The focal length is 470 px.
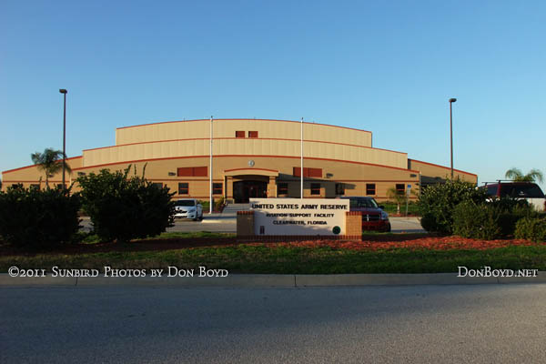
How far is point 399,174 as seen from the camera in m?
54.7

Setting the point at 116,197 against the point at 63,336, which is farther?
the point at 116,197

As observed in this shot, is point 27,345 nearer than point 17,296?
Yes

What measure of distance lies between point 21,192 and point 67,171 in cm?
4562

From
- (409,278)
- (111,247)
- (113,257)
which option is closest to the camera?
(409,278)

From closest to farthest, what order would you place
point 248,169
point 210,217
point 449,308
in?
point 449,308
point 210,217
point 248,169

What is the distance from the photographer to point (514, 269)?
9258 mm

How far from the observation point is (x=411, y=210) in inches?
1614

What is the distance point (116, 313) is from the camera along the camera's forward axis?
636 cm

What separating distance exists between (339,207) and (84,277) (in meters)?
8.06

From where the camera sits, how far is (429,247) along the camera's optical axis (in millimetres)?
12445

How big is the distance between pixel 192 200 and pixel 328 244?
18339 millimetres

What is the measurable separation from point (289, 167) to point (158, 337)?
4835 centimetres

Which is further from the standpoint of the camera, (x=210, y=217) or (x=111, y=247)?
(x=210, y=217)

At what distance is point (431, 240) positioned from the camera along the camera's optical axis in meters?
13.9

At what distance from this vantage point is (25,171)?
55.5 metres

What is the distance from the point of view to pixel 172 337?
528 centimetres

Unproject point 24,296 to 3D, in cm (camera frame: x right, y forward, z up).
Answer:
(-399, 750, -183)

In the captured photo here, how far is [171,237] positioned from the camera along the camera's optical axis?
52.5 feet

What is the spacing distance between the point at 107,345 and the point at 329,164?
4974cm

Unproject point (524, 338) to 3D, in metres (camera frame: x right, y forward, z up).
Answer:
(2.85, 5.29, -1.77)

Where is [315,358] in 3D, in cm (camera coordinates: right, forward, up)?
(42, 462, -174)

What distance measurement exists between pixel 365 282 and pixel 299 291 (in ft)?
4.61
